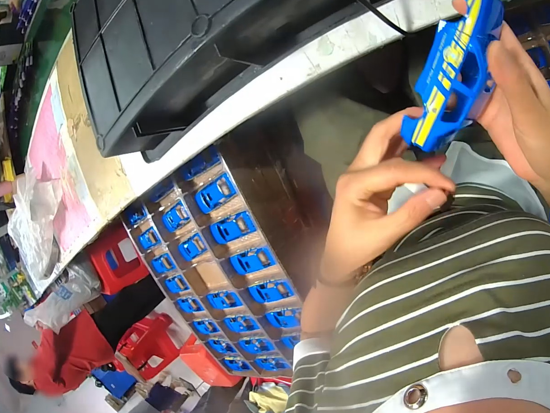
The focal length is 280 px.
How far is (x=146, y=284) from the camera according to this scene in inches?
59.23

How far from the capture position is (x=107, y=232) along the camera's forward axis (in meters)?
1.685

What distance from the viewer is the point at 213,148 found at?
0.509 metres

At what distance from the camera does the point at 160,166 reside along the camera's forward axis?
38.5 centimetres

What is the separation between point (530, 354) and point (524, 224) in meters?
0.107

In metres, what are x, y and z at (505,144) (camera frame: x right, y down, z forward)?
(0.164, -0.043, 0.146)

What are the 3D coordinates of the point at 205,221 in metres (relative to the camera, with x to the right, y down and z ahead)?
(-0.157, 0.034, 0.610)

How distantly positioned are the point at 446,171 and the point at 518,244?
0.217m

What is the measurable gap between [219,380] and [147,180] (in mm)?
1419

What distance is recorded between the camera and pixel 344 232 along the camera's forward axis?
21.1 cm

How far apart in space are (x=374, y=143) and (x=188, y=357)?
1.507m

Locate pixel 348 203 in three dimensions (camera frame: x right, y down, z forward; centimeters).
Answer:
(5.3, -0.2, 19.9)

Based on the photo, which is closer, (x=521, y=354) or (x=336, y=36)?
(x=521, y=354)

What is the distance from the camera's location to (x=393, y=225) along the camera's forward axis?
184 millimetres

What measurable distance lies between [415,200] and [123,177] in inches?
17.83

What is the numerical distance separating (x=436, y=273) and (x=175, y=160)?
1.110 ft

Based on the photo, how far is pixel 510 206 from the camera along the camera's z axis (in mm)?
260

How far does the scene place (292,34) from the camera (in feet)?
0.780

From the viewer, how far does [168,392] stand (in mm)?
2507
